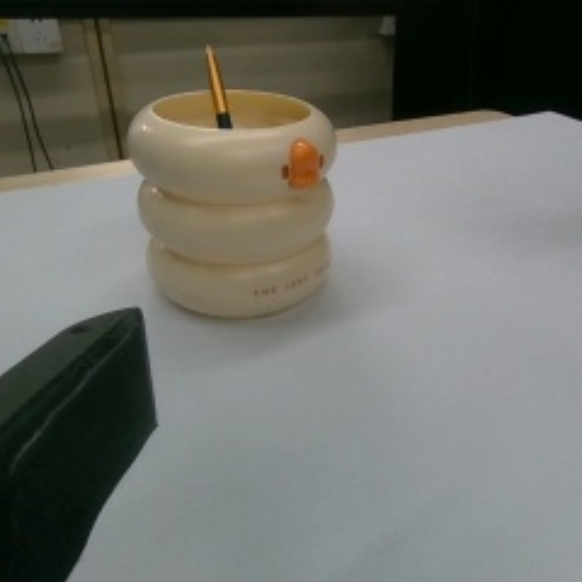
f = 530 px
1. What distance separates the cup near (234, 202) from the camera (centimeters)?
24.0
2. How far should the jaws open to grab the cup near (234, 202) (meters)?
0.097
